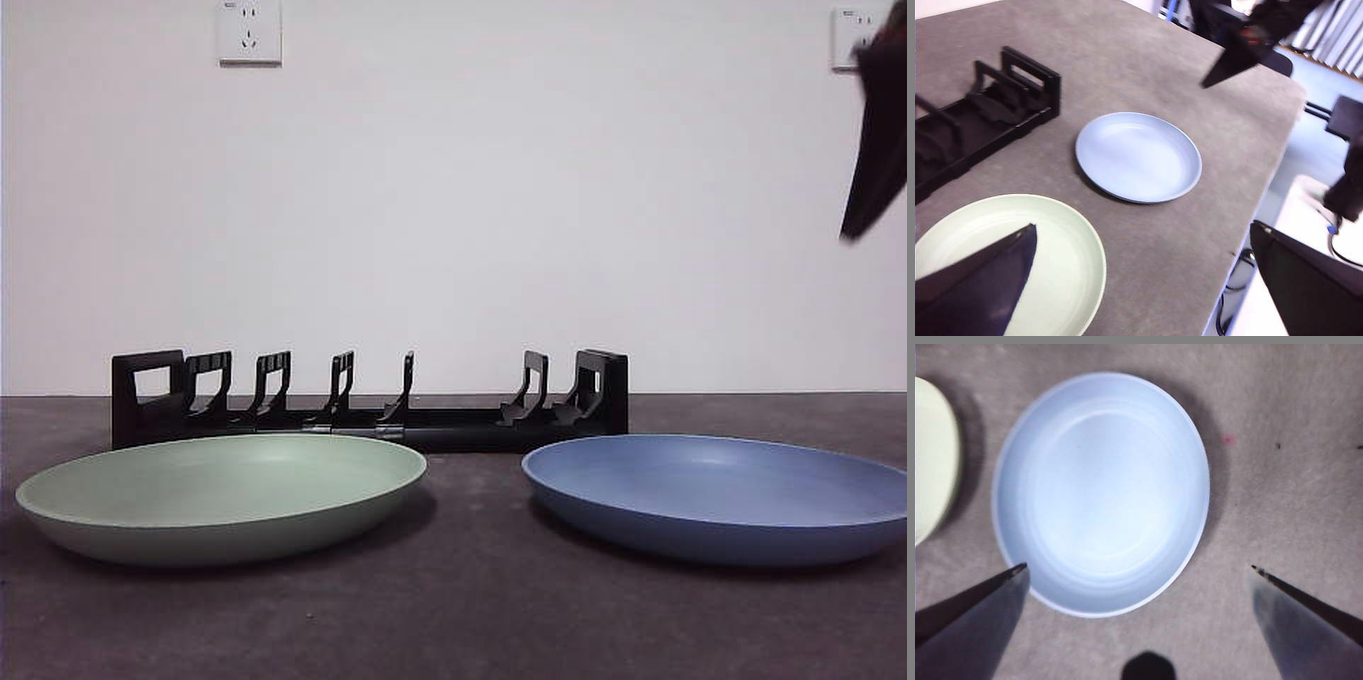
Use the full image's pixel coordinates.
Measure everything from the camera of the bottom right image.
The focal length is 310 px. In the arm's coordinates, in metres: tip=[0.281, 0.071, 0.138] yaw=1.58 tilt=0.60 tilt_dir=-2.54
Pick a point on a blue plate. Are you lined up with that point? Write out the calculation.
Blue plate: pixel (1100, 492)
Where the gripper would land if lowered vertically: (1199, 561)
Error right in the picture ≈ -0.087 m
Error up in the picture ≈ 0.060 m
Picture right, in the arm's axes = (cos(yaw), sin(yaw)) = (cos(1.58), sin(1.58)) = (-0.009, 1.000)
Picture up, in the arm's axes = (-sin(yaw), cos(yaw)) = (-1.000, -0.009)
Move = error right × picture right + error up × picture up = -0.087 × (-0.009, 1.000) + 0.060 × (-1.000, -0.009) = (-0.059, -0.088) m
Goal = tip + move = (0.281, 0.071) + (-0.059, -0.088) = (0.222, -0.017) m
Length of the move = √((-0.059)² + (-0.088)²) = 0.106 m
Lined up (within 0.02 m)? 0.106 ≥ 0.02, so no
